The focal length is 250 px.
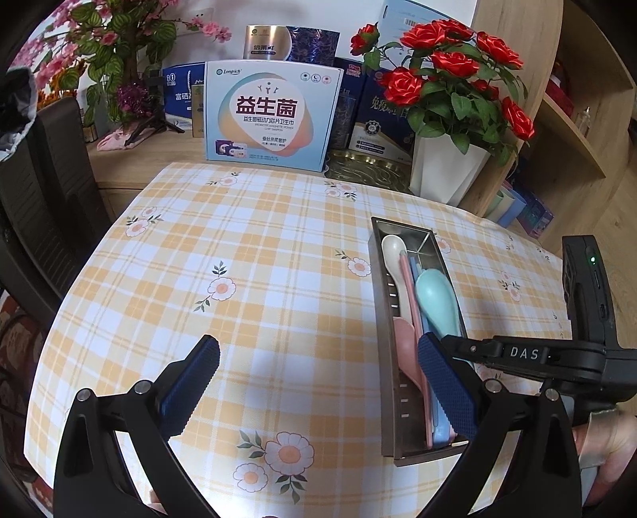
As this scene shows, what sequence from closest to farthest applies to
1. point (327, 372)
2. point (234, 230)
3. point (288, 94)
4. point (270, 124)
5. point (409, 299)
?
point (327, 372) → point (409, 299) → point (234, 230) → point (288, 94) → point (270, 124)

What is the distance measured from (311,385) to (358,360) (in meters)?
0.05

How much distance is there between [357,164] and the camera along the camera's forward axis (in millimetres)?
588

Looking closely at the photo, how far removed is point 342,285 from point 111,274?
294mm

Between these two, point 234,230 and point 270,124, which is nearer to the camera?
point 234,230

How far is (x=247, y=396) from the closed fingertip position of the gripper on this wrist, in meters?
0.11

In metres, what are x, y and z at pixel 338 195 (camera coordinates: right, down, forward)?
(0.037, -0.120, 0.414)

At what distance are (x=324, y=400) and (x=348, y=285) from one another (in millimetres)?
136

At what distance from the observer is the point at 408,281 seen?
280mm

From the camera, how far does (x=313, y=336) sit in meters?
0.23

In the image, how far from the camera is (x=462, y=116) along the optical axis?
0.831 feet

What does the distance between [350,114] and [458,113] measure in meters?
0.33

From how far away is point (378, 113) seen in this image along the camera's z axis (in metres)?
0.56

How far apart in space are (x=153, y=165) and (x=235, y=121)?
23.5 centimetres

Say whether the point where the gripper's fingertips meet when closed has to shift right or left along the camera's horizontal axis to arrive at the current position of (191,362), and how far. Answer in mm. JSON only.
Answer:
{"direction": "left", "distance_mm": 49}

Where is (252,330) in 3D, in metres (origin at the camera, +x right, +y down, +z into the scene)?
(-0.062, 0.064, 0.227)

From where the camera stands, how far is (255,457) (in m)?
0.15

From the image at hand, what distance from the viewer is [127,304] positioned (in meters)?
0.21

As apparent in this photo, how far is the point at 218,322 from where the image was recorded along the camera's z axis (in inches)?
8.83

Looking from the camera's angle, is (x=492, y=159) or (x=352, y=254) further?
(x=492, y=159)

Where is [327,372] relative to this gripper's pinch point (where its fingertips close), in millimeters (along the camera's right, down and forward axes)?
(10, 65, 81)

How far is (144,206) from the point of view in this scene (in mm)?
315

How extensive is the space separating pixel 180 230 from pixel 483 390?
1.149ft

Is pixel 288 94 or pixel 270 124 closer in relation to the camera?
pixel 288 94

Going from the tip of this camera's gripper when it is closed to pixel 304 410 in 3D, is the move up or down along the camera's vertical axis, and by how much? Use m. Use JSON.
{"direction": "down", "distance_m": 0.090}

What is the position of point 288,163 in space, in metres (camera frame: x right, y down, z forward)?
(-0.062, -0.221, 0.504)

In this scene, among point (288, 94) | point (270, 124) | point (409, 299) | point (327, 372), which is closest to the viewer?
point (327, 372)
